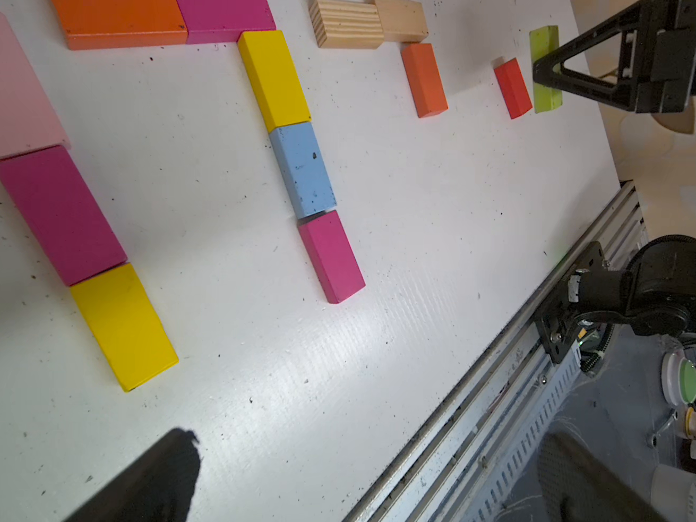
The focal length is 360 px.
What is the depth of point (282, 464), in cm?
24.0
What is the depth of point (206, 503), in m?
0.212
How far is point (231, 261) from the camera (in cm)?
23.1
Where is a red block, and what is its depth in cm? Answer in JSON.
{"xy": [508, 71], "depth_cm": 41.3}
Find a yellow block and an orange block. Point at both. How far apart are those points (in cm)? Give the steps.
Yellow block: pixel (112, 299), depth: about 18.3 cm
Orange block: pixel (112, 12), depth: about 19.3 cm
Difference across the image: about 14.5 cm
Depth difference = 19.3 - 18.3 = 1.0 cm
Straight-line distance = sqrt(difference across the image^2 + depth difference^2) = sqrt(14.5^2 + 1.0^2) = 14.5 cm
